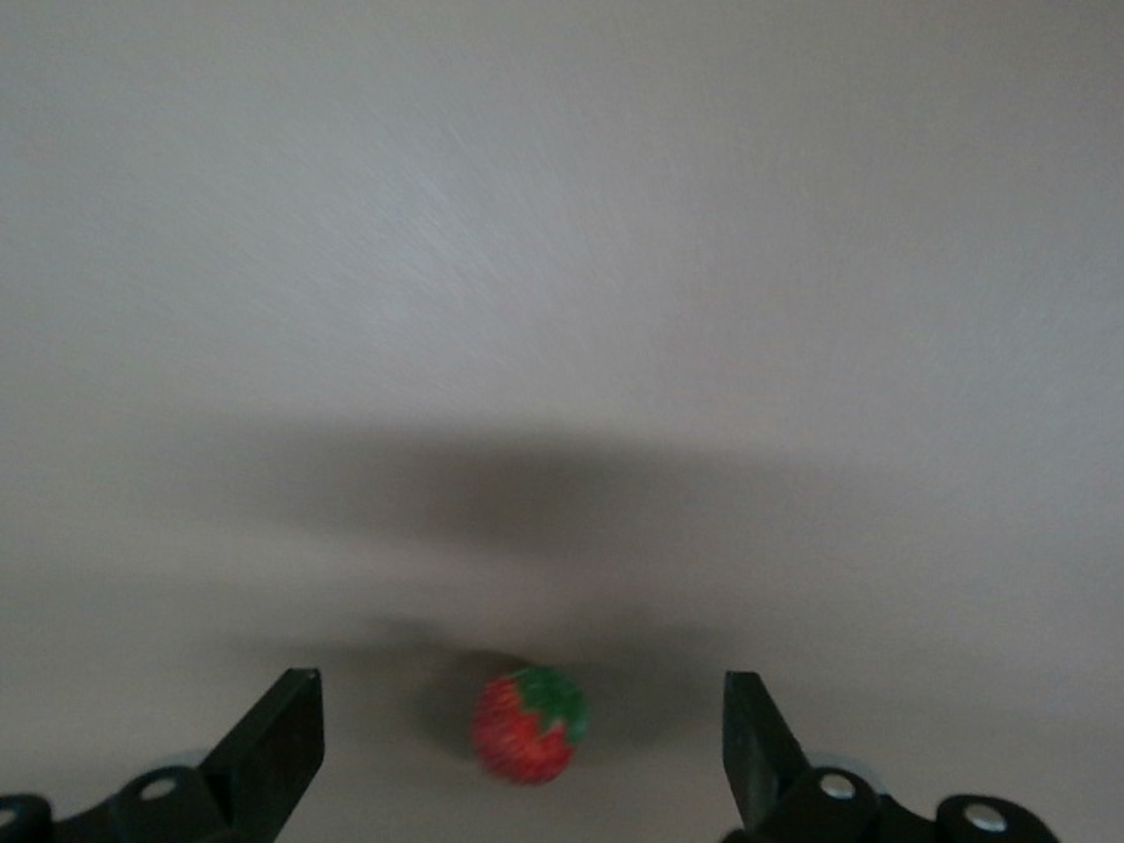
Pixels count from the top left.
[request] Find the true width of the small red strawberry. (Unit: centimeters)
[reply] 3.3
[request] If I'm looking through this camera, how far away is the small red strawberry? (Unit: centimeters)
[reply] 19.4
